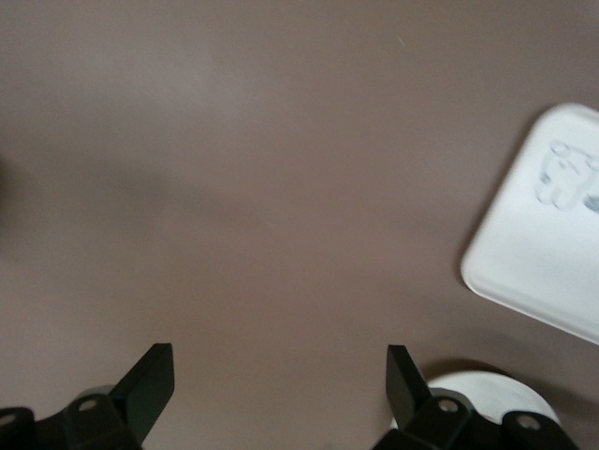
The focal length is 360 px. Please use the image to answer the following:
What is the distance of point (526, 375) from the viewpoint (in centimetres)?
44.0

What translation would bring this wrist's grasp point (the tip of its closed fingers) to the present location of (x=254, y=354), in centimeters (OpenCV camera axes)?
(-5.3, 10.2, 30.9)

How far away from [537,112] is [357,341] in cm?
32.7

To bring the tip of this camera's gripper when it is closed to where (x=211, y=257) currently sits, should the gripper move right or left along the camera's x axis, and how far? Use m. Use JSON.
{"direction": "left", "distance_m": 0.102}

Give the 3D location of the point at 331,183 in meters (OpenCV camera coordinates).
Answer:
(0.034, -0.052, 0.416)

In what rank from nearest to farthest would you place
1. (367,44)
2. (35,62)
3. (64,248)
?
(367,44) → (35,62) → (64,248)

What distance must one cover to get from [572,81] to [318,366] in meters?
0.427

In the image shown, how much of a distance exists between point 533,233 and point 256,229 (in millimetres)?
312

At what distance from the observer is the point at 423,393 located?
116mm

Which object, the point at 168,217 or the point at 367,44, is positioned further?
the point at 168,217

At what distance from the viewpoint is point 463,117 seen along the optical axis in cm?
38.6

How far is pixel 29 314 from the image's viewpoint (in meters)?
0.496

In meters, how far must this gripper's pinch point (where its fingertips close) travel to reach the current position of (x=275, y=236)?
0.278

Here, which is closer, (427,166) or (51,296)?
(427,166)

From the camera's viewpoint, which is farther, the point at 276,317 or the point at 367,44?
the point at 276,317

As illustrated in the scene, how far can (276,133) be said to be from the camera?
410 mm

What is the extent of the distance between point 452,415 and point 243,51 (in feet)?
1.305

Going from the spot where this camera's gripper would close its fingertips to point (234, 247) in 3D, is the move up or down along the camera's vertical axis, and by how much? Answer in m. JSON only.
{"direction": "up", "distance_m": 0.039}

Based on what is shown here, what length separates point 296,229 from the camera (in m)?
0.431

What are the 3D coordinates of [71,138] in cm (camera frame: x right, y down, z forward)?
(-28.0, -11.0, 43.5)

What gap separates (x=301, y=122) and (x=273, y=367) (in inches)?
12.18

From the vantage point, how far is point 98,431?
9.1 centimetres

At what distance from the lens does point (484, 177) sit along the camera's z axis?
1.303 feet

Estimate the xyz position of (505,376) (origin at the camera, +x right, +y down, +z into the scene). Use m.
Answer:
(0.248, 0.179, 0.438)

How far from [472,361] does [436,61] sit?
351 mm

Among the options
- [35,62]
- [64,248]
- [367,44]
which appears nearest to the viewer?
[367,44]

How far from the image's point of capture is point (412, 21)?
0.372 m
